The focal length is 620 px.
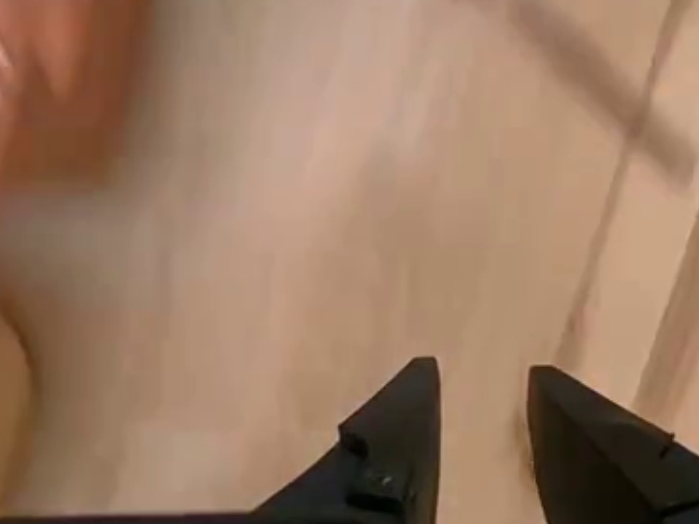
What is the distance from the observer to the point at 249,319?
1.000ft

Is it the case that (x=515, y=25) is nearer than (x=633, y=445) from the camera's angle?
No

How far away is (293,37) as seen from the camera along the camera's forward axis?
0.295m

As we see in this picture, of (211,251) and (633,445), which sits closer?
(633,445)

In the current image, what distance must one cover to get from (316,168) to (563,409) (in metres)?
0.231

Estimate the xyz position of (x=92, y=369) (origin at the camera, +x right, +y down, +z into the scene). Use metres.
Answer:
(-0.120, 0.051, 0.305)

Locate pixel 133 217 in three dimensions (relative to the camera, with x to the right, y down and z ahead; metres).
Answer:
(-0.098, -0.020, 0.300)

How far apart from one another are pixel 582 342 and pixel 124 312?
0.226 m

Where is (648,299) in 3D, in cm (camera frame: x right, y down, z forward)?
(15.8, 1.9, 30.6)

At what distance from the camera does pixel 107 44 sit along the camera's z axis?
290 mm

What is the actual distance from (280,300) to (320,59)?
0.378 feet

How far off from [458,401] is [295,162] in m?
0.144

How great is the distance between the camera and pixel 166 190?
0.983 feet

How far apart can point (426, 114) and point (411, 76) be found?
1.9 centimetres

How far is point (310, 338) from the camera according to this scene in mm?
306

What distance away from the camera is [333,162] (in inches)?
11.79

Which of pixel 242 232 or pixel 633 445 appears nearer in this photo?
pixel 633 445

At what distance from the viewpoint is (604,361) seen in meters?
0.308

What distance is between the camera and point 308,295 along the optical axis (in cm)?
30.4

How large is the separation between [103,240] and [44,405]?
83 mm

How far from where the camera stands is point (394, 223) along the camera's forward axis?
0.302m
